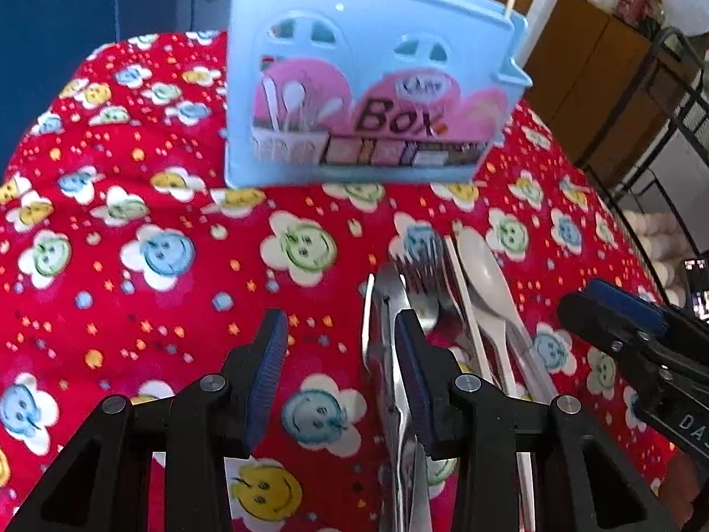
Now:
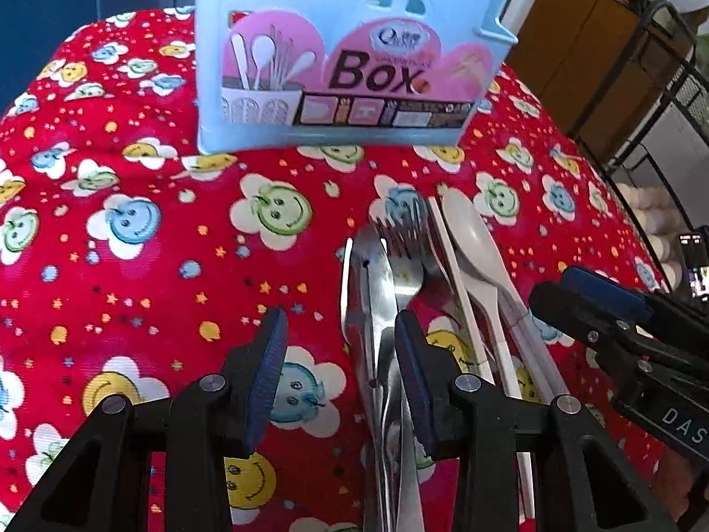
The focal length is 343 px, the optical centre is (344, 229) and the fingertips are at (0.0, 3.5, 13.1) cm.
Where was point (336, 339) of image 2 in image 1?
[358, 368]
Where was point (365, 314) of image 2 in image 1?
[385, 346]
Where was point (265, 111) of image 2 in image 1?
[293, 152]
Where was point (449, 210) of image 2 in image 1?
[463, 248]
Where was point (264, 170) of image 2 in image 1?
[292, 208]
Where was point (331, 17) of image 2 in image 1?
[359, 66]
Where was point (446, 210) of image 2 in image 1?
[461, 247]
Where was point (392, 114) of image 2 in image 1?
[412, 154]
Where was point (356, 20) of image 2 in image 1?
[383, 70]
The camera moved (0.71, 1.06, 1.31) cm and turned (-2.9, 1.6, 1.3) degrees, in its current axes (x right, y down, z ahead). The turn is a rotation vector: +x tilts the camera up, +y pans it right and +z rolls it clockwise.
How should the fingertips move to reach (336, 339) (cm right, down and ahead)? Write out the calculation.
Same point in image 1: (358, 368)
Lens distortion: too large to triangulate
Depth by eye ≈ 14.4 cm
Right of the camera ≈ -0.3 cm
Down from the camera ≈ 4.8 cm
From the fingertips = (right, down, depth) - fingertips = (-0.3, 4.8, 14.4) - (0.0, 3.5, 13.1) = (-0.3, 1.3, 1.3) cm
Would closing now pinch that exact spot? maybe
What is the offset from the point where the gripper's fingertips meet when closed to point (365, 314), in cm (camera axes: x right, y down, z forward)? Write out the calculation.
Same point in image 1: (385, 346)
Lens distortion: too large to triangulate
Depth by eye ≈ 14.2 cm
Right of the camera = (x - centre x) · depth / focal length = (365 - 344) · 14.2 / 343 = 0.9 cm
Down from the camera = (y - centre y) · depth / focal length = (314 - 229) · 14.2 / 343 = 3.5 cm
From the fingertips = (right, down, depth) - fingertips = (0.9, 3.5, 14.2) - (0.0, 3.5, 13.1) = (0.9, 0.0, 1.1) cm
Would closing now pinch that exact spot? maybe
